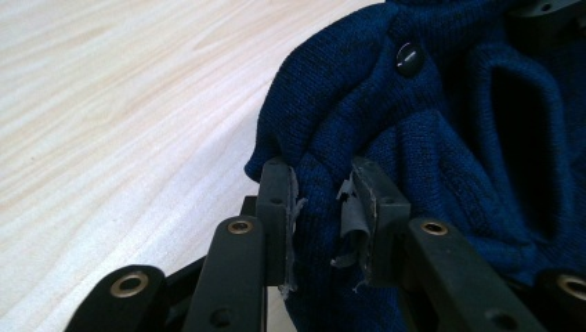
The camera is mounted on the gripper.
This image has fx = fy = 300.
Please determine how far apart pixel [420, 130] and pixel [407, 155] are. Measure in mm. Just the number. 9
Please determine how far apart pixel [360, 29] and pixel [451, 244] are. Measure in mm. Just the number. 60
Please determine how far apart pixel [91, 100] and pixel [488, 194] are. Measure in mm. Just the number. 219
pixel [451, 244] or pixel [360, 29] nearer to camera pixel [451, 244]
Guess how far pixel [488, 194] is from the lens. Measure in mm. Just the number. 92
Pixel [407, 155] is less than 54 millimeters from camera, true? no
